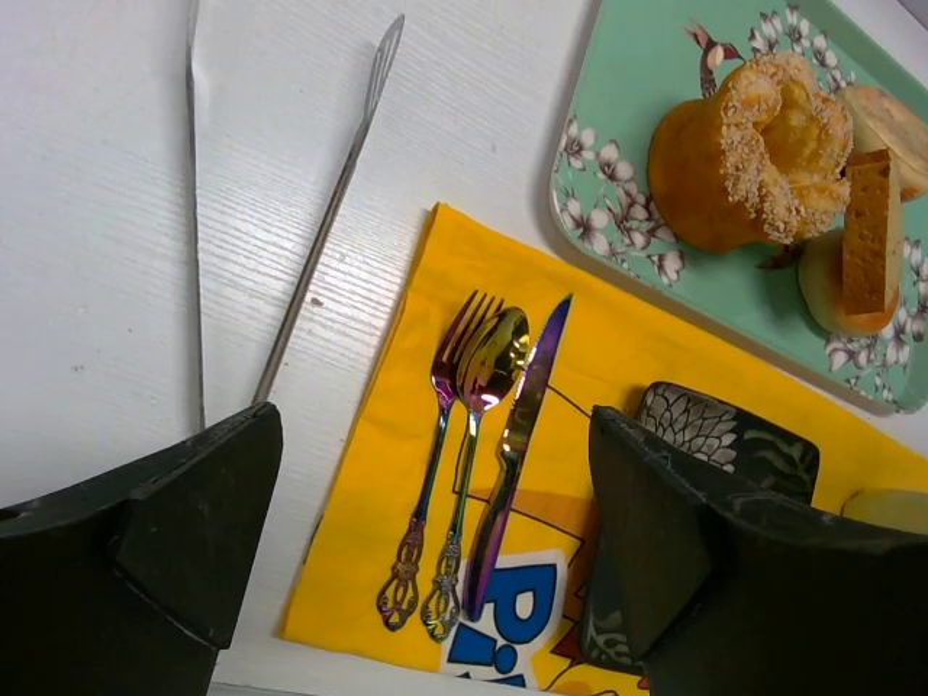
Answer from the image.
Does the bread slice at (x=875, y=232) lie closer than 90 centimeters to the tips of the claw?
yep
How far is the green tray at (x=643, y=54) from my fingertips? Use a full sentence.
The gap between the jaw tips and the green tray at (x=643, y=54) is about 38.2 centimeters.
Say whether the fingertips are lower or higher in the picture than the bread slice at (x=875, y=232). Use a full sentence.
In the picture, the fingertips appear lower than the bread slice at (x=875, y=232).
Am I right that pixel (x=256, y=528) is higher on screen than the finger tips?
Nope.
